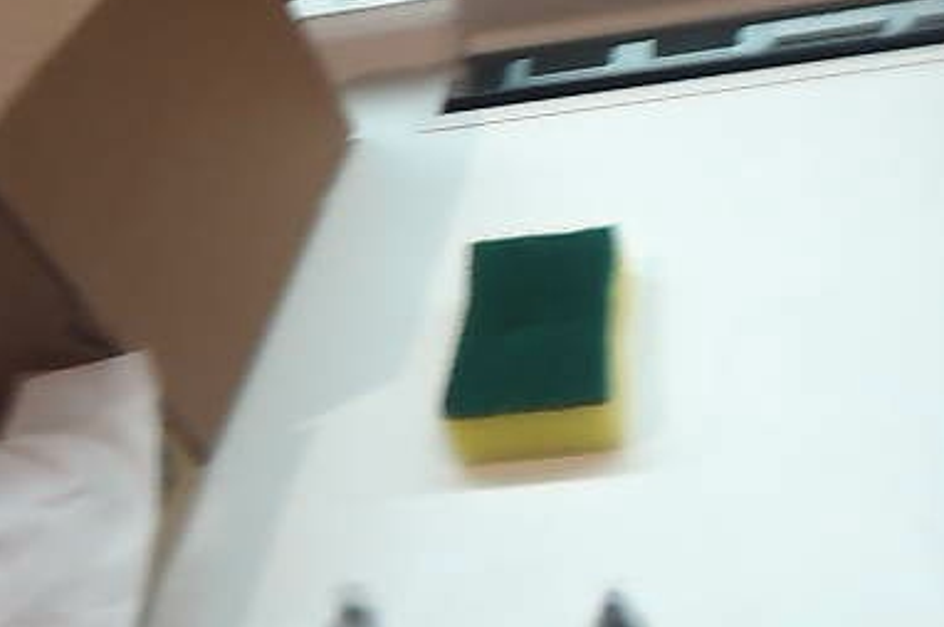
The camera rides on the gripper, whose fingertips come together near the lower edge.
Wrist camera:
Question: Is the box near (80, 176) still farther away than 20 centimetres along the line the tool tip is pointing? Write 1 for yes and 0 for no.
Answer: 1

Question: How much further along its pointing direction must the tool tip go to reach the level of the sponge, in centimeters?
Answer: 27.4 centimetres

Question: left or right to line up w/ the box near (80, 176)?
Answer: Left

